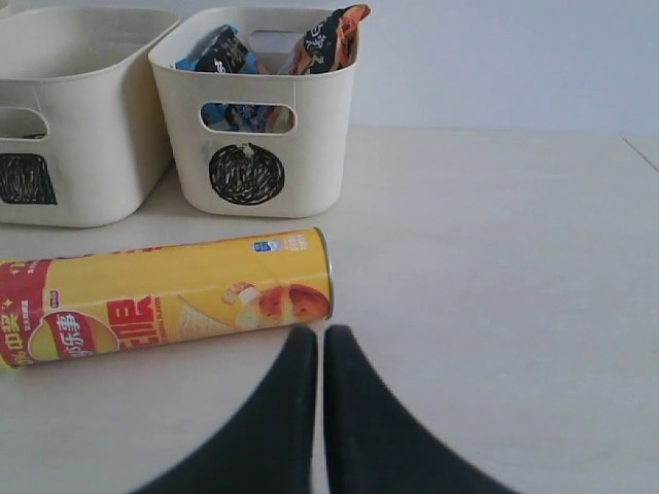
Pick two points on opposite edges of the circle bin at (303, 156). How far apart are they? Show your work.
Real size ≈ 15.8 cm
Edge pixels: (164, 112), (349, 112)
Size in the image = 349 - 164 = 185 px
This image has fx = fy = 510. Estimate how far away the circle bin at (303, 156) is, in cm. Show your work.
Depth = focal length × real size / size in the image = 510 × 15.8 / 185 = 43.6 cm
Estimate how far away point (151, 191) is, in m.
0.52
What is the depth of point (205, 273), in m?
0.33
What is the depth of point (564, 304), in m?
0.40
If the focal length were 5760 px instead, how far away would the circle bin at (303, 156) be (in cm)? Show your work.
Depth = focal length × real size / size in the image = 5760 × 15.8 / 185 = 491.9 cm
